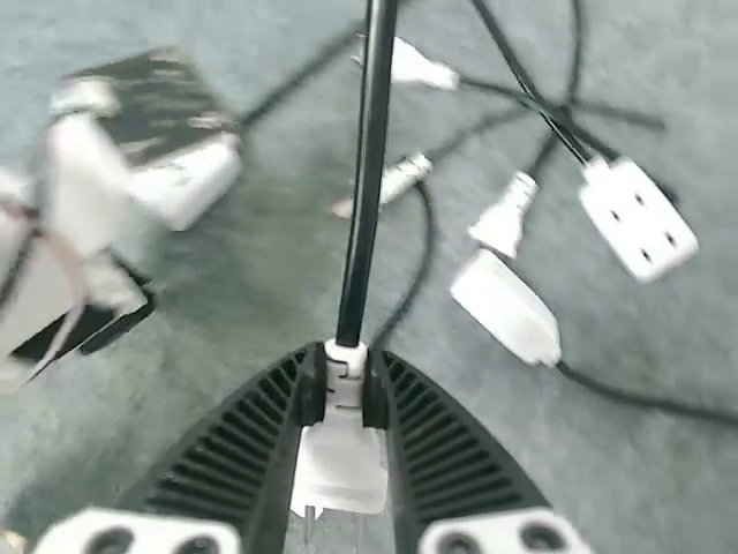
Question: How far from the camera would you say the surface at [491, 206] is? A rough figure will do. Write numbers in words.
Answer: twenty-six centimetres

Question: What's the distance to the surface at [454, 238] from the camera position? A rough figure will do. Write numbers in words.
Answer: twenty-six centimetres

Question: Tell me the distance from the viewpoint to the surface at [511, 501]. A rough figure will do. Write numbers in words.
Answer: eight centimetres

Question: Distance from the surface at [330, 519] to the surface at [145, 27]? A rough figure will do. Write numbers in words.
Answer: twenty-eight centimetres

